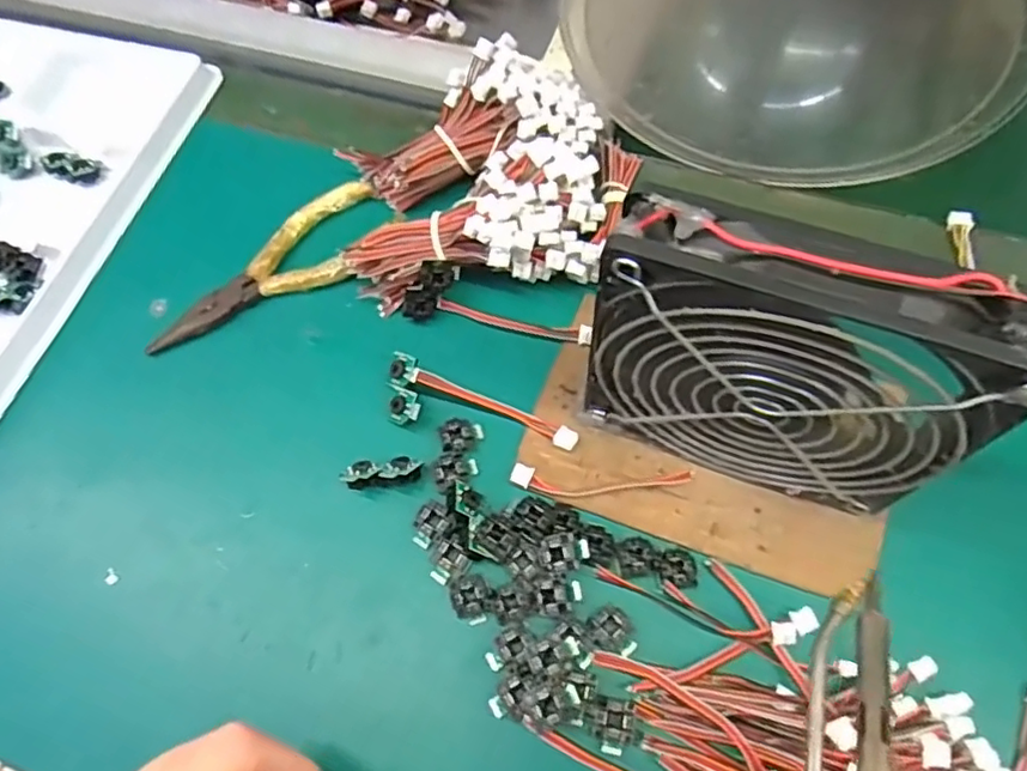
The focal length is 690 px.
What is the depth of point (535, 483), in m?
0.276
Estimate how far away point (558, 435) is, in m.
0.287
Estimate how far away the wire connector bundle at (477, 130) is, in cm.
33.7
